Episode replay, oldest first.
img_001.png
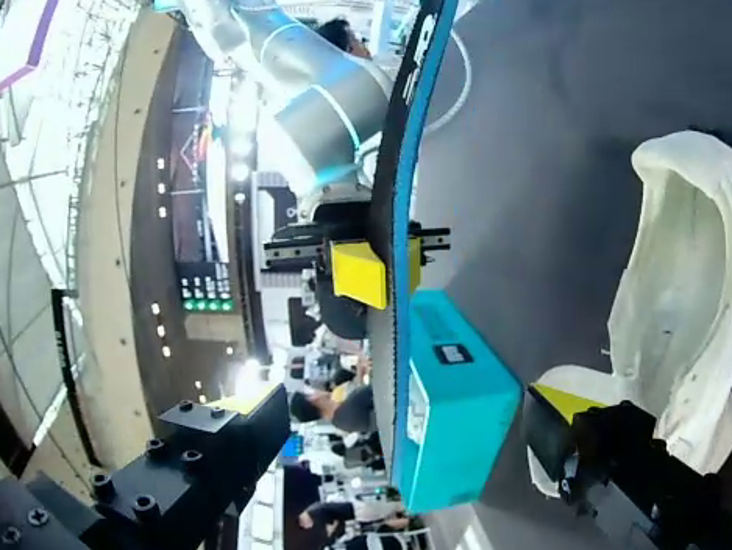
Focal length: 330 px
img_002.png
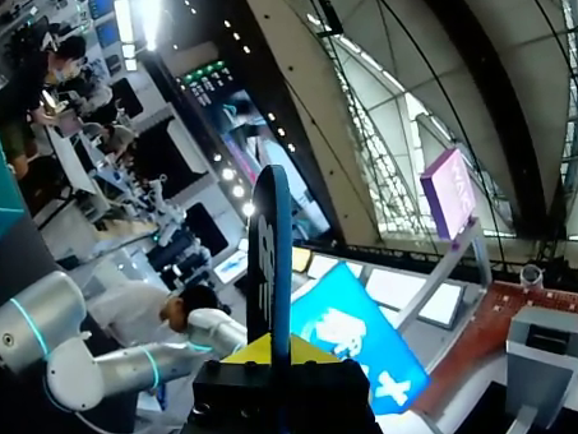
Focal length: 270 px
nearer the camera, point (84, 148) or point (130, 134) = Point (84, 148).
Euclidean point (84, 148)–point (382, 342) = 318.7 centimetres.
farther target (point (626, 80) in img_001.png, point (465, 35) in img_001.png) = Point (465, 35) in img_001.png.
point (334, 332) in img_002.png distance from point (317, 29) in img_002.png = 544.3 centimetres.
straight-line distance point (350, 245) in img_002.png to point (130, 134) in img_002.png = 530.3 centimetres.
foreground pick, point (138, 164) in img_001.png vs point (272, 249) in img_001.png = Point (272, 249) in img_001.png.
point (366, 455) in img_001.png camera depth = 396.0 centimetres.
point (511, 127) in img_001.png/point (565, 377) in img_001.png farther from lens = Point (511, 127) in img_001.png.
